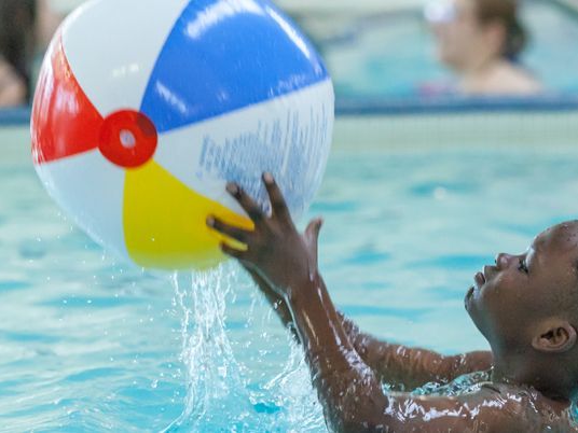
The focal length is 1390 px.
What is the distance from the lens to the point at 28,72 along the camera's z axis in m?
6.67

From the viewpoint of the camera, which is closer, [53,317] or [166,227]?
[166,227]

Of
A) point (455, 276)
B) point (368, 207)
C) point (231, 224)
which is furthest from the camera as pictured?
point (368, 207)

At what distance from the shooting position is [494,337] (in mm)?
2748

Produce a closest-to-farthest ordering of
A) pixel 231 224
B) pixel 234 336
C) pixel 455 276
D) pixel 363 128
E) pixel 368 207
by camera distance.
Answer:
pixel 231 224, pixel 234 336, pixel 455 276, pixel 368 207, pixel 363 128

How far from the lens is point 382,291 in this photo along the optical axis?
434 cm

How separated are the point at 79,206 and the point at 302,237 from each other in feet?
1.38

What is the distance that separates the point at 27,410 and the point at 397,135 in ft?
12.9

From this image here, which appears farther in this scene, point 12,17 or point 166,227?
point 12,17

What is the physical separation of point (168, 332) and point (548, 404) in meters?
1.45

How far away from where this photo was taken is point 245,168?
2.46m

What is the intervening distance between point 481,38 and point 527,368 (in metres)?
4.87

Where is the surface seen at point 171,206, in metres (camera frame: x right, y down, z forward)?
(-0.21, -0.02, 2.46)

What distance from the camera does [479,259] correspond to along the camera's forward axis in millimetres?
4724

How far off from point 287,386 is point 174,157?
957 millimetres

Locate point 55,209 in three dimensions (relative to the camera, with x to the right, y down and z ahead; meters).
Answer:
(-0.93, -0.03, 5.58)

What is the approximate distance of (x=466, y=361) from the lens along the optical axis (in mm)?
3110

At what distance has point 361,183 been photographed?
6.07 m

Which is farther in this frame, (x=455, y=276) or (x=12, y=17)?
(x=12, y=17)

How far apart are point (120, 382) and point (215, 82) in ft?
3.91

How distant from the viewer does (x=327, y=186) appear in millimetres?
5979

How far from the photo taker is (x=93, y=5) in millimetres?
2646

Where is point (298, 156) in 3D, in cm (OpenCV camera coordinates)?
(2, -11, 254)
